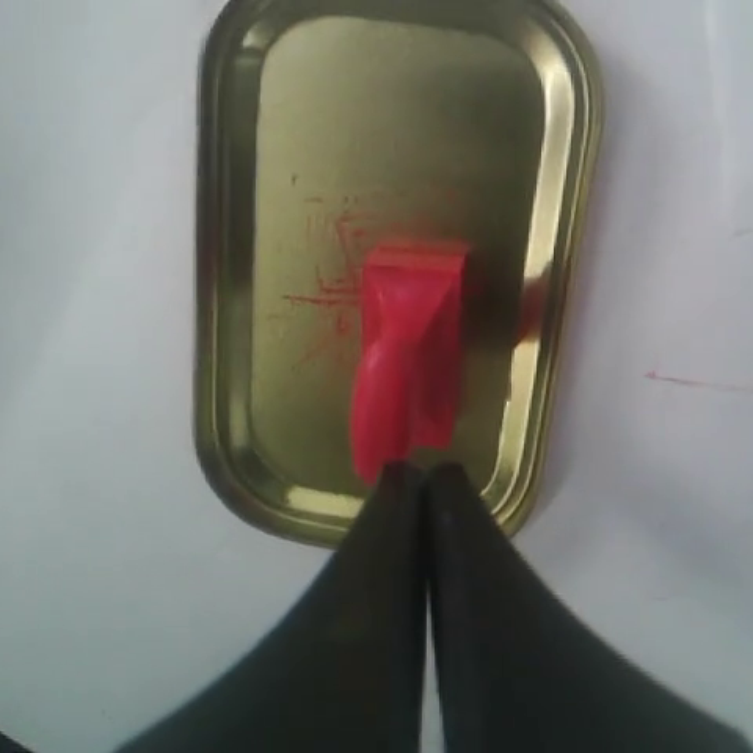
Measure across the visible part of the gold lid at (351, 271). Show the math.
Real size ≈ 9.1 cm
Endpoints: (197, 269), (570, 275)
Size in the image = √((570 − 197)² + (275 − 269)²) = 373 px
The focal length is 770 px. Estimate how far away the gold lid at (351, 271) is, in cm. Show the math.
Distance = focal length × real size / size in the image = 770 × 9.1 / 373 = 18.8 cm
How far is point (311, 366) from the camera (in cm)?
19.4
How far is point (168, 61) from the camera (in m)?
0.183
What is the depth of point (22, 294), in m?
0.204
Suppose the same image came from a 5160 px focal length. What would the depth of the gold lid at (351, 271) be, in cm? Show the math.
Distance = focal length × real size / size in the image = 5160 × 9.1 / 373 = 125.9 cm
